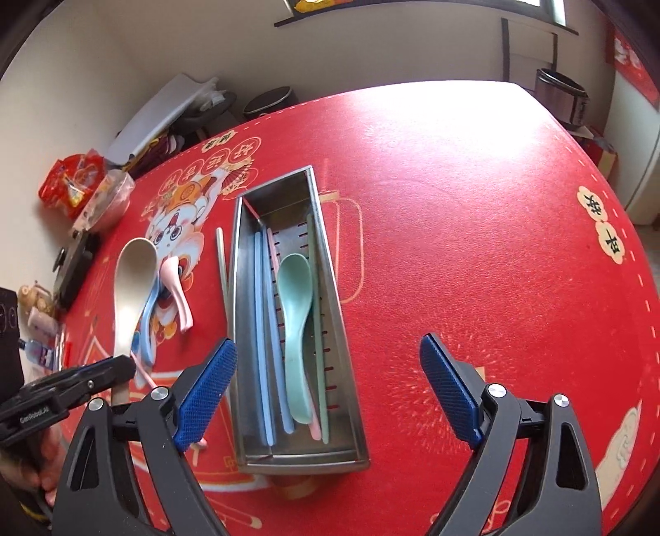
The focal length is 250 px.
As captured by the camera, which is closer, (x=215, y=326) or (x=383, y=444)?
(x=383, y=444)

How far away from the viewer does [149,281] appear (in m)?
0.165

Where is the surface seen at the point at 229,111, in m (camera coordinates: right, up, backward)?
(-0.470, 0.797, -1.002)

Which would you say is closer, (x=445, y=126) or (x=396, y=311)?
(x=396, y=311)

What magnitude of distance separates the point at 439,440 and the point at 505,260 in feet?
0.531

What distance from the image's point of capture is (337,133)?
0.354 m

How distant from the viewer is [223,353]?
0.336ft

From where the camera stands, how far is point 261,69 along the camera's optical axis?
34.85 inches

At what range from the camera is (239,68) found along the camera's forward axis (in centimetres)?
86.8

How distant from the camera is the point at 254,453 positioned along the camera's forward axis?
0.509ft

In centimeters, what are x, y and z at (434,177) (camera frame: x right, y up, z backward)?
(12.6, 11.1, -25.8)

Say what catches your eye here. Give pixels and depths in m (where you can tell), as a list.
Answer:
- wrapped bowl (107, 202)
- red snack bag (70, 182)
- mint-green spoon (295, 297): 0.215 m
- tray (330, 458): 0.156 m
- steel pot (561, 99)

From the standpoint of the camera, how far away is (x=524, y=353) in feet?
0.490

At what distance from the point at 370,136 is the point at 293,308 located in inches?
10.76

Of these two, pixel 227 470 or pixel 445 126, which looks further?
pixel 445 126

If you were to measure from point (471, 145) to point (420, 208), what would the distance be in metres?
0.141

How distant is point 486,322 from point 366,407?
4.57 inches

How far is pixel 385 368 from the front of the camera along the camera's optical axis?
0.603 ft
